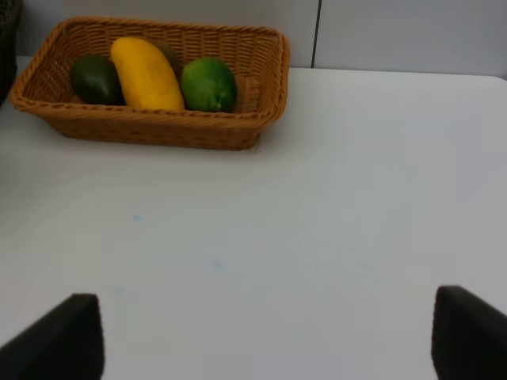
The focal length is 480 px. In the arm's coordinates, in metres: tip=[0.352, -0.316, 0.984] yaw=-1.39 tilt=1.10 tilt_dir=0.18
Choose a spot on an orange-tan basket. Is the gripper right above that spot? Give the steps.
Orange-tan basket: pixel (159, 131)
Spot straight below the gripper: below the image
Error right in the image ≈ -0.104 m
Error up in the image ≈ 0.331 m
Image right, in the arm's axes = (cos(yaw), sin(yaw)) = (cos(-1.39), sin(-1.39)) = (0.180, -0.984)
Image up, in the arm's axes = (-sin(yaw), cos(yaw)) = (0.984, 0.180)
Move = error right × image right + error up × image up = -0.104 × (0.180, -0.984) + 0.331 × (0.984, 0.180) = (0.307, 0.162) m
Target = tip + move = (0.352, -0.316) + (0.307, 0.162) = (0.659, -0.154) m
Distance to move = √(0.307² + 0.162²) = 0.347 m
Lined up (within 0.02 m)? 0.347 ≥ 0.02, so no
